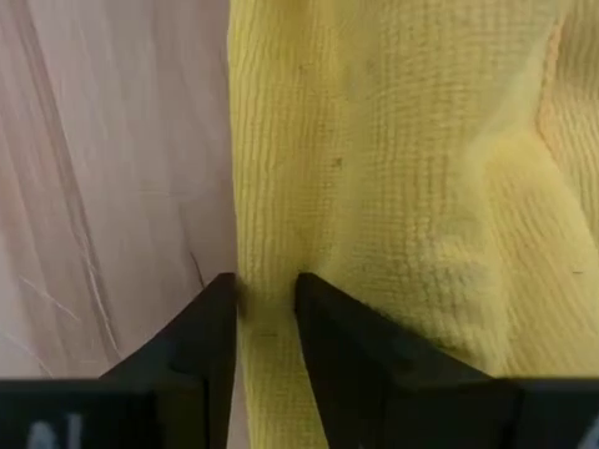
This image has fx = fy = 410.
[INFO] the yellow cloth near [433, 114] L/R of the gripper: right
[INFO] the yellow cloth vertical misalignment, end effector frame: up 1.9 inches
